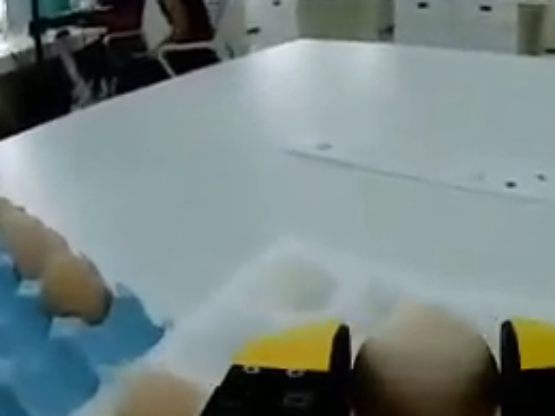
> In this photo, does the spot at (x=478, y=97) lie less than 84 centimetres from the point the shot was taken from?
yes
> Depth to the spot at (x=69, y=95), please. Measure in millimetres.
2253 millimetres, roughly.
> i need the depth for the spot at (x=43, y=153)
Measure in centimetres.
Its depth is about 59.1 centimetres.
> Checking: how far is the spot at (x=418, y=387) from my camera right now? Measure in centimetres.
9.1 centimetres, roughly.
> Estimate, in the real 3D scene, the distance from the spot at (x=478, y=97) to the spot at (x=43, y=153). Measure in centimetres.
Straight line: 64.2 centimetres.
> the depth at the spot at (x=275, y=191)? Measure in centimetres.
The camera is 42.8 centimetres from the spot at (x=275, y=191).
